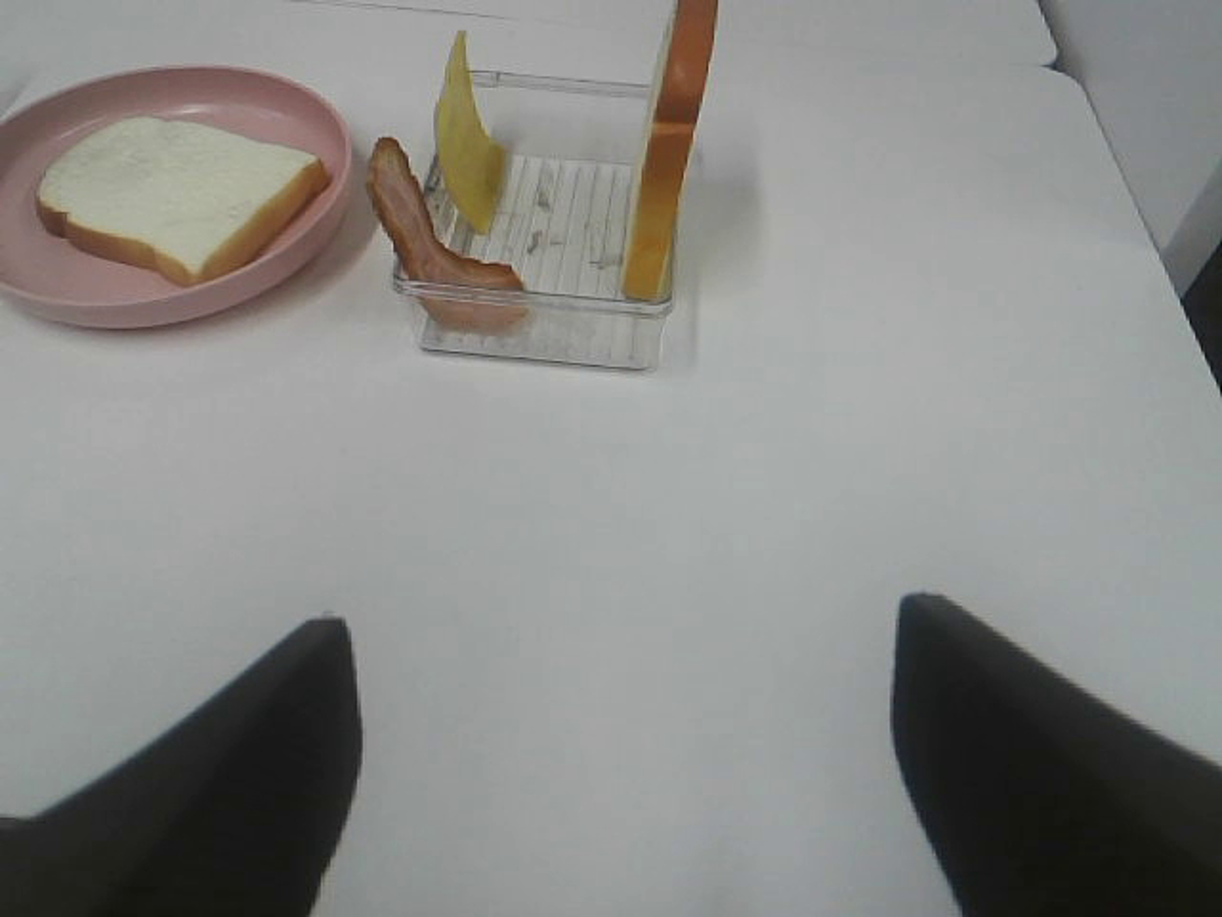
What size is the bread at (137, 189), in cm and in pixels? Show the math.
Real size: about 12.8 cm
Opposite edges: (49, 167), (284, 228)
Size in pixels = sqrt((284 - 49)^2 + (228 - 167)^2) = 243 px
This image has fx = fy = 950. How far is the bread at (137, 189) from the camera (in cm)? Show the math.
Distance from the camera = focal length * real size / size in pixels = 950 * 12.8 / 243 = 50.0 cm
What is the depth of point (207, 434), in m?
0.433
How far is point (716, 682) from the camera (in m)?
0.366
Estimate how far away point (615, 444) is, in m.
0.439
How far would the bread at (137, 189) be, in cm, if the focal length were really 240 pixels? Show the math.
Distance from the camera = focal length * real size / size in pixels = 240 * 12.8 / 243 = 12.6 cm
